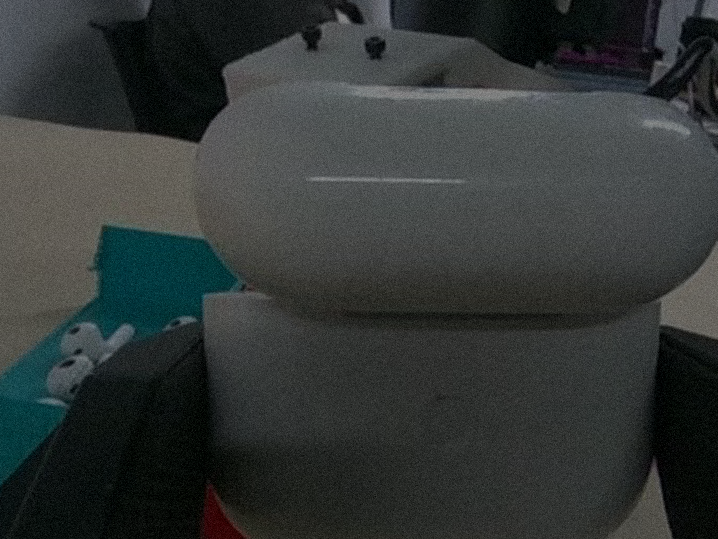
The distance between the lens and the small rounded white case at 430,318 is 8.4 cm.
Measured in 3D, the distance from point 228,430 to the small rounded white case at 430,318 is 2.5 cm.
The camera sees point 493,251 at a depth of 7.6 cm.
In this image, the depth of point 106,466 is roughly 6.8 cm.
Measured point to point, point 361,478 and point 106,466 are 2.8 cm apart.
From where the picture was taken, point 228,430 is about 9.0 cm away.
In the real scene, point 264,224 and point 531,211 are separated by 2.5 cm, point to point.
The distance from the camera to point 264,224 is 7.8 cm.
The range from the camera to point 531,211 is 7.6 cm.
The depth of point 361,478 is 8.6 cm.
